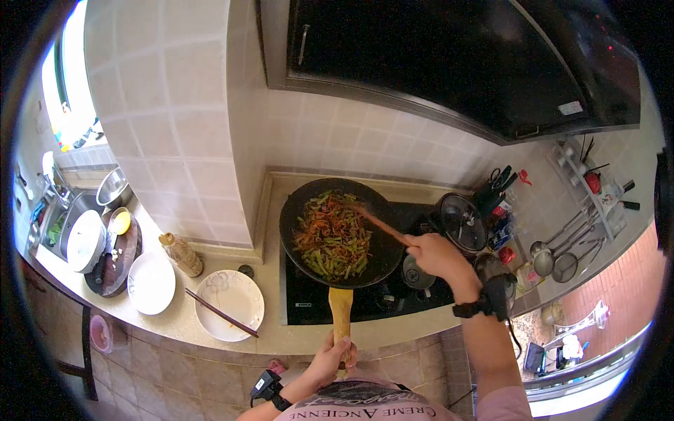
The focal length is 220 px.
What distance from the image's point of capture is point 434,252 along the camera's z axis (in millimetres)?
322

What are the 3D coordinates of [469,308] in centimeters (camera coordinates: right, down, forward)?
(19.2, 15.8, 25.5)

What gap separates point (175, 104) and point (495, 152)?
3.335ft

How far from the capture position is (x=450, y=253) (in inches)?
12.23

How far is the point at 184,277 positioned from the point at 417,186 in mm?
909

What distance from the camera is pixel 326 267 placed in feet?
1.669

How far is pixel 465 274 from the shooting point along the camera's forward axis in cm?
28.6

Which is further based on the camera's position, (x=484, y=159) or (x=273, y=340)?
(x=484, y=159)

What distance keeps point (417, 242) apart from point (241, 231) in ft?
1.249

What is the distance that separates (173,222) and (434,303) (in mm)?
797

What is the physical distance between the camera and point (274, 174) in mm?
724

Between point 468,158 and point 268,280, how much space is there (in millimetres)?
879

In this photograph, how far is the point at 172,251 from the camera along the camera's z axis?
0.378 metres

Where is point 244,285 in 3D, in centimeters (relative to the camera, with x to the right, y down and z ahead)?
(-25.8, 21.8, 50.3)

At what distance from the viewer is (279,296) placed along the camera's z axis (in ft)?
1.740

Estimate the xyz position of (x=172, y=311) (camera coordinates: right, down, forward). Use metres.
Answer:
(-0.463, 0.297, 0.399)

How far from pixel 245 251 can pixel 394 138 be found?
588mm

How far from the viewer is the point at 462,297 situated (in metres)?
0.271

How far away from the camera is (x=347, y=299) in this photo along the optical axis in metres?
0.419
